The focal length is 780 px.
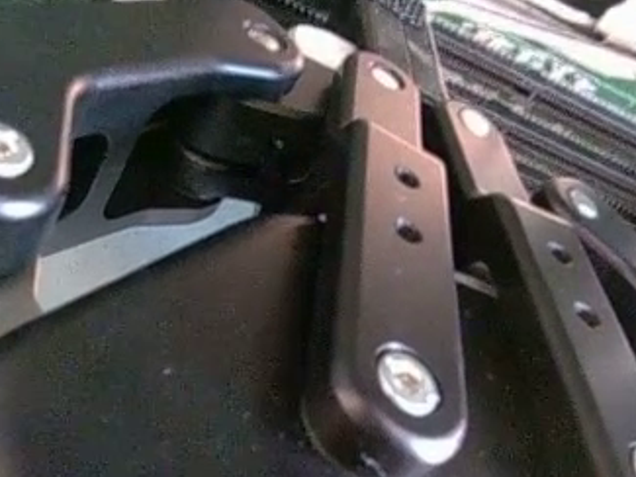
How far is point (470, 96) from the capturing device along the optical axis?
16.6 cm

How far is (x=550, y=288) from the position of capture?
3.35 inches

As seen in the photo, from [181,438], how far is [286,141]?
58mm

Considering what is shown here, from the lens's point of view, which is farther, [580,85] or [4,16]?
[580,85]

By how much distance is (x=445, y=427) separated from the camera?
63mm

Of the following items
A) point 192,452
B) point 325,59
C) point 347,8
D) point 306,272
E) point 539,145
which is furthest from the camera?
point 539,145

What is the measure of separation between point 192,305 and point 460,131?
5.8 centimetres

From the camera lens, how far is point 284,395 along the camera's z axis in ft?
0.214

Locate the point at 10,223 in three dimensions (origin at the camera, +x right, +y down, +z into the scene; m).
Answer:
(-0.027, -0.001, 0.067)

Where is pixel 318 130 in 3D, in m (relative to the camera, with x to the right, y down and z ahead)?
(0.000, -0.015, 0.107)

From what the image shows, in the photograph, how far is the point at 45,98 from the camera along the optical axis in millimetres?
79

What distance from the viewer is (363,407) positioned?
6.1 cm

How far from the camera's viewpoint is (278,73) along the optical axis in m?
0.104

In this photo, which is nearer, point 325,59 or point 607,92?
point 325,59

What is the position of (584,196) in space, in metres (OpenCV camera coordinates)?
(0.039, -0.006, 0.117)

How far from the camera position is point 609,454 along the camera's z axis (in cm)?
6.8

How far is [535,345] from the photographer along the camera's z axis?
81 mm

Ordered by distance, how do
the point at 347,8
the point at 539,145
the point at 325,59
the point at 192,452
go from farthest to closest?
the point at 539,145, the point at 347,8, the point at 325,59, the point at 192,452

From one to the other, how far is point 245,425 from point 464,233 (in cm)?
4.9

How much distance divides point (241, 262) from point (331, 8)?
0.092m

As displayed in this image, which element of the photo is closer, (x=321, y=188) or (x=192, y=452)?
(x=192, y=452)

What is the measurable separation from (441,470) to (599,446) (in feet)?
0.049

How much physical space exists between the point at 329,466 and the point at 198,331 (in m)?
0.016
